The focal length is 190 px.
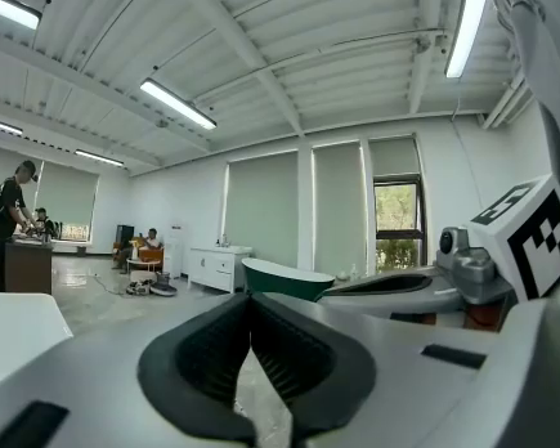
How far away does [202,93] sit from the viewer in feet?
5.823

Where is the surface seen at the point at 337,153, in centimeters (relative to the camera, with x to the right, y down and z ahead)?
(90.3, -104.6, 284.0)

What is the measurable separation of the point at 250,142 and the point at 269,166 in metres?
0.530

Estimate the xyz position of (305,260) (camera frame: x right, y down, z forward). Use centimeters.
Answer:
(37.4, 53.0, 283.5)

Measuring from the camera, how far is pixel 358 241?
266.9 cm

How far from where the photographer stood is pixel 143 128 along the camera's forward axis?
101.24 inches

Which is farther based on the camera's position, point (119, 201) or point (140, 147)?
point (119, 201)

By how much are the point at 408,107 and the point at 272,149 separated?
2.133 meters

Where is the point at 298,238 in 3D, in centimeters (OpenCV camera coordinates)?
(27.1, 22.3, 294.4)

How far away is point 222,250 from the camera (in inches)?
110.05

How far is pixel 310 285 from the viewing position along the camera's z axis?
84.92 inches

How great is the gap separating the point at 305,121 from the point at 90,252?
5.367m

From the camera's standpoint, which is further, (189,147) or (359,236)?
(189,147)

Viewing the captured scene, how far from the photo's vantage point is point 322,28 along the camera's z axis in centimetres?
120.5

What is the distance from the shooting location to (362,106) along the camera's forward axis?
232.6 centimetres

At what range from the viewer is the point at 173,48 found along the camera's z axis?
1229 mm

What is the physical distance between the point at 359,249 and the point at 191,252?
2.577 meters

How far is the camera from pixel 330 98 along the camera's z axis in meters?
2.195

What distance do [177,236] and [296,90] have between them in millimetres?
3332

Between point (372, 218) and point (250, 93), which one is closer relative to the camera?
point (250, 93)

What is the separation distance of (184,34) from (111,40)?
76.2 cm

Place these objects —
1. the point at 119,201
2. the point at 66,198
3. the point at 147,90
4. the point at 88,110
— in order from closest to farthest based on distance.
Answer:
the point at 147,90
the point at 88,110
the point at 66,198
the point at 119,201

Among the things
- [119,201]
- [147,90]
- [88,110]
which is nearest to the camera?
[147,90]
